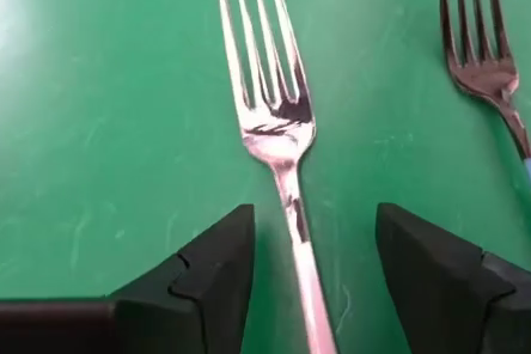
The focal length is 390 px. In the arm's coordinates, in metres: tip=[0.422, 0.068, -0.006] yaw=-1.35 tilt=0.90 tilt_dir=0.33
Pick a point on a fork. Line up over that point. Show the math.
Fork: at (483, 72)
Spot straight below the gripper: (317, 221)
Offset right in the image ≈ 0.052 m
Offset up in the image ≈ 0.042 m
Image right, in the arm's axes = (cos(yaw), sin(yaw)) = (cos(-1.35), sin(-1.35)) = (0.219, -0.976)
Image up, in the arm's axes = (-sin(yaw), cos(yaw)) = (0.976, 0.219)
Move = offset right × image right + offset up × image up = 0.052 × (0.219, -0.976) + 0.042 × (0.976, 0.219) = (0.052, -0.042) m
Target = tip + move = (0.422, 0.068) + (0.052, -0.042) = (0.474, 0.026) m
Distance to move = √(0.052² + (-0.042)²) = 0.067 m
Already lined up (within 0.02 m)? 0.067 ≥ 0.02, so no
